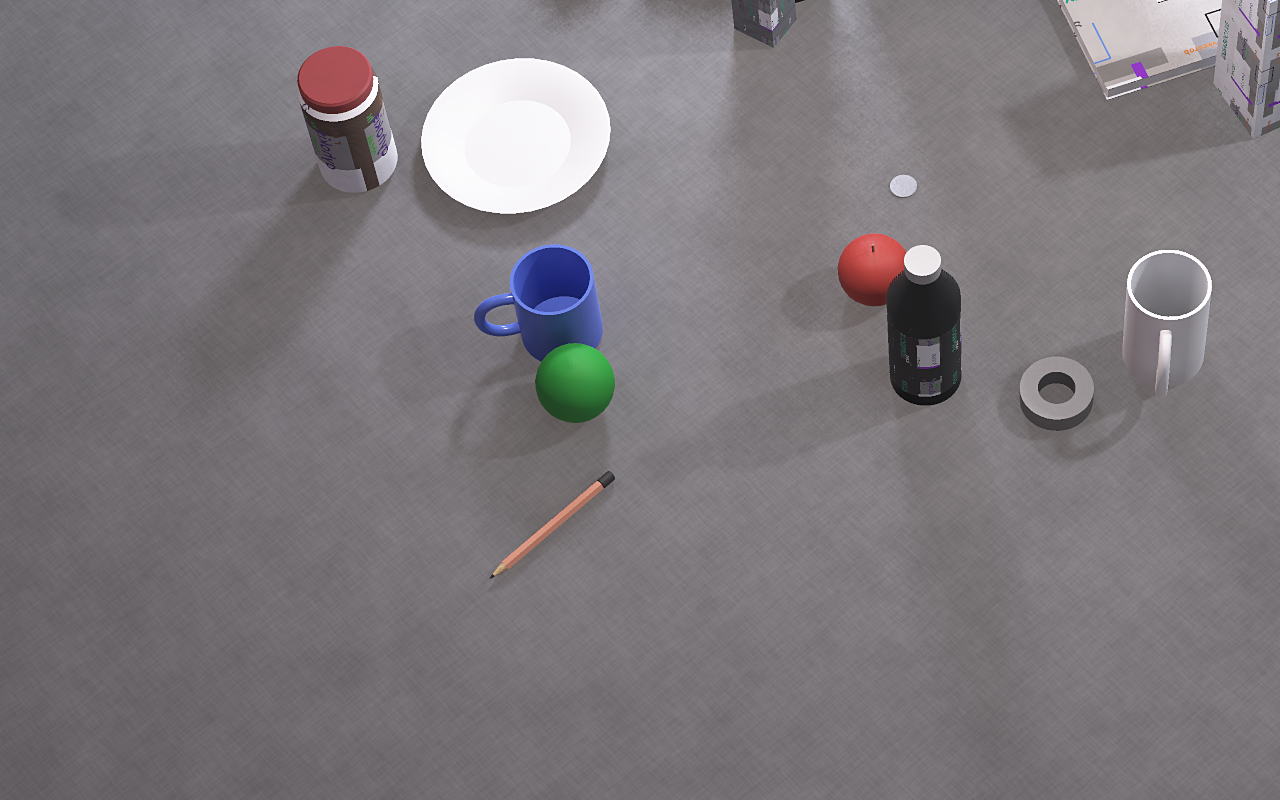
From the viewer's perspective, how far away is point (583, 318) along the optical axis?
9.040 feet

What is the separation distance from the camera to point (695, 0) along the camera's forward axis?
2996mm

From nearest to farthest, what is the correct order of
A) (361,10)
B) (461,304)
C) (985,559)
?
(985,559) < (461,304) < (361,10)

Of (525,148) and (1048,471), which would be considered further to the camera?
(525,148)

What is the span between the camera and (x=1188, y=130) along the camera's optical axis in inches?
112.97

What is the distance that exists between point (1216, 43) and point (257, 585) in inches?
38.84

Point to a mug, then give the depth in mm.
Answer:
[1166, 319], 2644 mm

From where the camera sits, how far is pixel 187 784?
103.36 inches

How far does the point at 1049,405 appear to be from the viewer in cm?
271.4

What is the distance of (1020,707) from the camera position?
2593 millimetres

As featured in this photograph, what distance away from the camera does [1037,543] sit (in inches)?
105.07

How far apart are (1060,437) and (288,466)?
0.663m

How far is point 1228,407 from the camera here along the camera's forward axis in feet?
8.921

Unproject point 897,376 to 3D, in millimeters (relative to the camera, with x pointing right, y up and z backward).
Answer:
(219, 20, -2729)

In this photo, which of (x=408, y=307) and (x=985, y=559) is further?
(x=408, y=307)

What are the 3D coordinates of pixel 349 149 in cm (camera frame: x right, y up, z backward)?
(-25.8, 22.3, -285.3)

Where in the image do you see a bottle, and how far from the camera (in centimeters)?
[924, 329], 264.3 centimeters

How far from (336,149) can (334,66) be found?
7.7cm

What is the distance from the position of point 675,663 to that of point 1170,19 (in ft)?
2.531
